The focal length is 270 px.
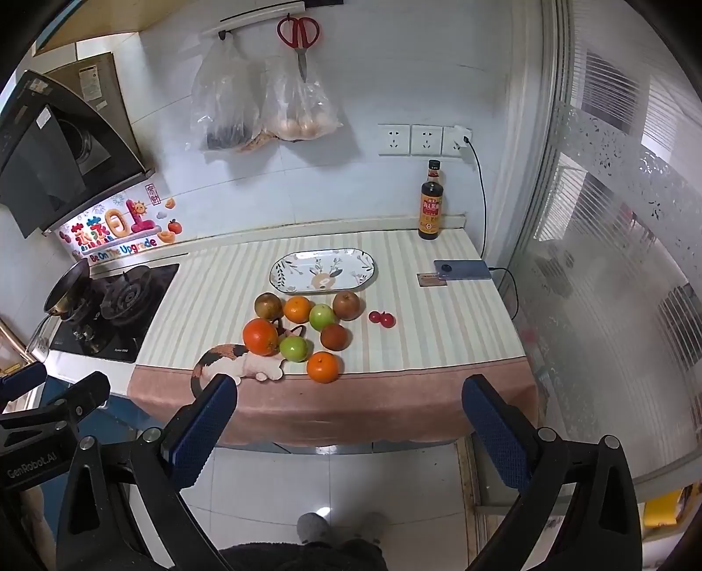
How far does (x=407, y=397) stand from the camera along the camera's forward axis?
487mm

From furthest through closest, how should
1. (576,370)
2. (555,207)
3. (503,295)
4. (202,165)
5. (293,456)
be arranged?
1. (293,456)
2. (503,295)
3. (202,165)
4. (555,207)
5. (576,370)

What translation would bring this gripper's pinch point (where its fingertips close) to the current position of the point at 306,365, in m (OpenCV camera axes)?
(-0.087, 0.094, 0.390)

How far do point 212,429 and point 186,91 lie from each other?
79.3 centimetres

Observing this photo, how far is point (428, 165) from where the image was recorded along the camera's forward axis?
68.1cm

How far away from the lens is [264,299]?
24.04 inches

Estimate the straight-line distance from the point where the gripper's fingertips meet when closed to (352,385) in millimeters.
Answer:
407

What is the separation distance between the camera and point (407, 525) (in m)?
0.827

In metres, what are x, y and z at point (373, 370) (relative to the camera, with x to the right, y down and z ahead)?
(0.047, 0.144, 0.533)

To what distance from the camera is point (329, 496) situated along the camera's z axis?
3.101ft

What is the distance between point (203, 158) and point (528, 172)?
88.6cm

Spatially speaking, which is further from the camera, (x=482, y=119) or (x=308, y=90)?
(x=482, y=119)

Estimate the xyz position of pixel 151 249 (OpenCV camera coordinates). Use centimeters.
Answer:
(-78.8, -19.4, 85.4)

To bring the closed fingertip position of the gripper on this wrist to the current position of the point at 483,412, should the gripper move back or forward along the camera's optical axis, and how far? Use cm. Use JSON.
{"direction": "back", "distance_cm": 4.0}

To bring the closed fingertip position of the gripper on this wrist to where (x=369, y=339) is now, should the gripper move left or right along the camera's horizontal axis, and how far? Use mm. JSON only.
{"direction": "right", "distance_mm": 40}

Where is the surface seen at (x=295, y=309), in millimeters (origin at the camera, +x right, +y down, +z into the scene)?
(-122, 25, 601)

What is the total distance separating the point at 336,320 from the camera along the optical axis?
24.48 inches

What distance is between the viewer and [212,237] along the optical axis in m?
0.839

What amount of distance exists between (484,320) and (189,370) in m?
0.711

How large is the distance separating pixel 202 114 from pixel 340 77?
13.02 inches

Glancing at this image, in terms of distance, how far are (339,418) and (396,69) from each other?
2.600ft

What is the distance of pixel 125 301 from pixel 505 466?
3.410ft

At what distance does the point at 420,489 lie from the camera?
3.077 ft

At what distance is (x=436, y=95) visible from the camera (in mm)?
518

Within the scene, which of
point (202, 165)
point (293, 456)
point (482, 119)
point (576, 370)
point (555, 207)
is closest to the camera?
point (576, 370)

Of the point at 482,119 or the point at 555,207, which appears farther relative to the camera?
the point at 482,119
